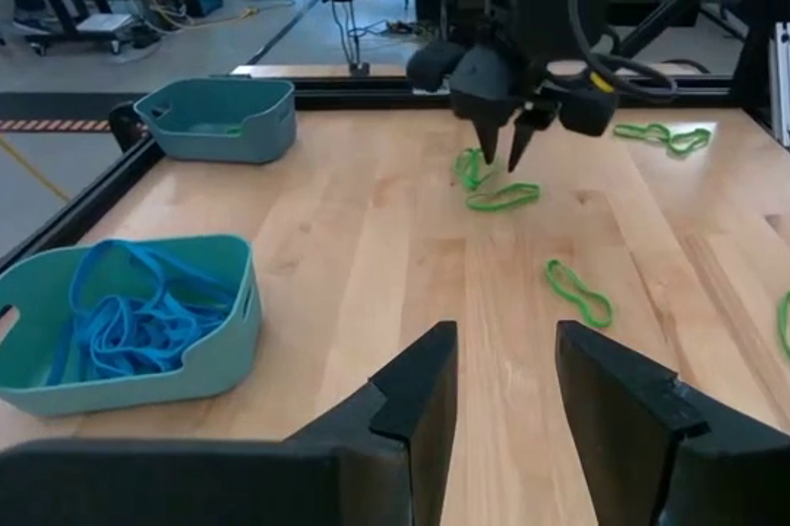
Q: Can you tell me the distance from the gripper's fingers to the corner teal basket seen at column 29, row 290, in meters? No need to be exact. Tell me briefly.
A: I estimate 0.35 m.
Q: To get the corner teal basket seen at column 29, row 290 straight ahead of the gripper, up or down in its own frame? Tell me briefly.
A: Go down.
